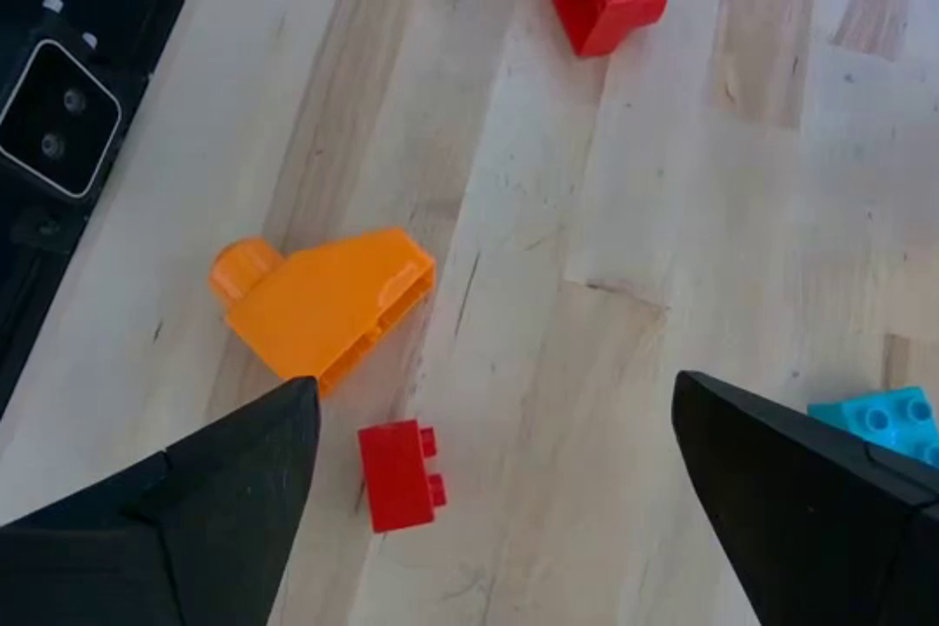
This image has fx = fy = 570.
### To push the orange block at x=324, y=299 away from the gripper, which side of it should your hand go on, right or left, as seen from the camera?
Right

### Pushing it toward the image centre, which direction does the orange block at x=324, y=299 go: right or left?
Right

